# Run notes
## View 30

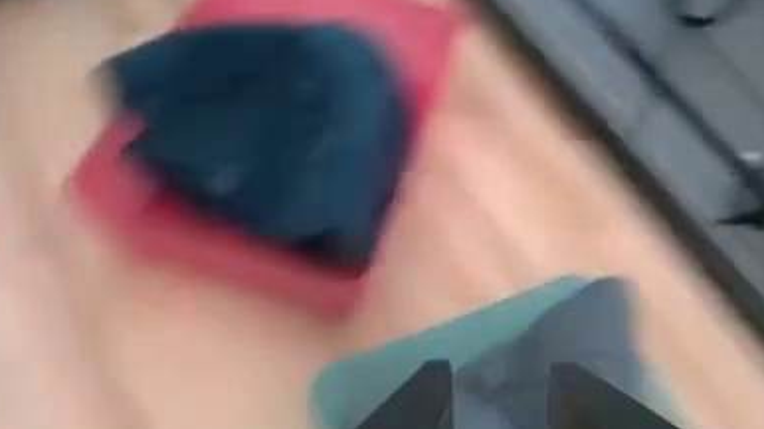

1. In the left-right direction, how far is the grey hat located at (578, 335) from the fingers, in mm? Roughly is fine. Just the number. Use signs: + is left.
-62
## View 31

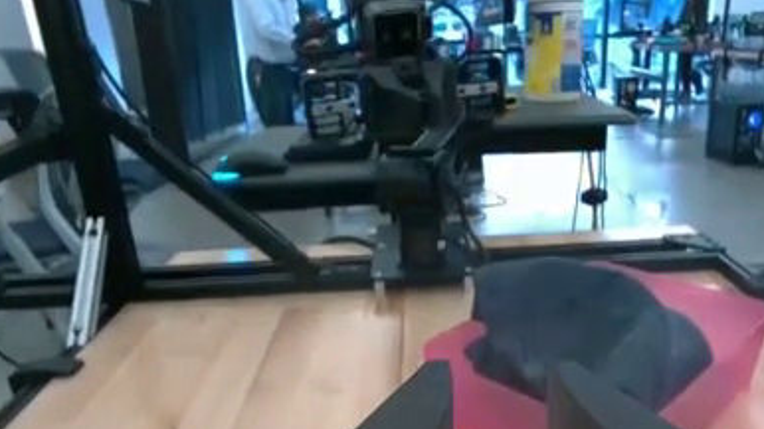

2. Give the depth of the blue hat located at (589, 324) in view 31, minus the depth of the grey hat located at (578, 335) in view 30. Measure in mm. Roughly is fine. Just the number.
145
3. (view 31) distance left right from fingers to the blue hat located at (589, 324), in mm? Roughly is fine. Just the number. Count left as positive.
-99
